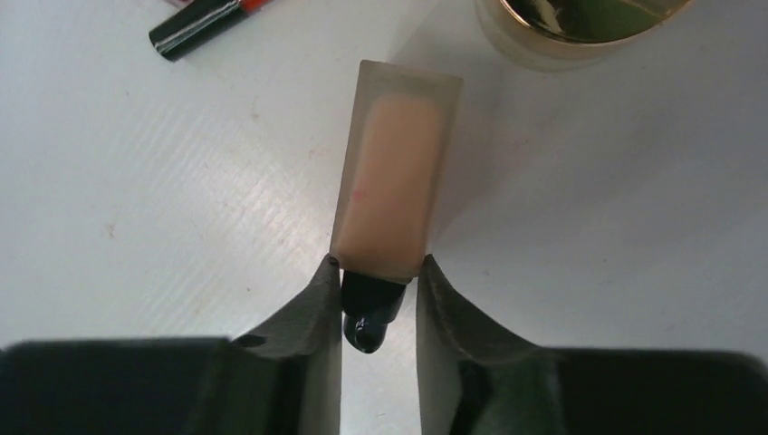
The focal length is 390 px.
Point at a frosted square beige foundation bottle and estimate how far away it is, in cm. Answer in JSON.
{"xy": [407, 99], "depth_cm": 11.4}
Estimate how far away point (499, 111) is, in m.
0.141
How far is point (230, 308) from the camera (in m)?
0.180
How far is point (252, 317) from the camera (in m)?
0.179
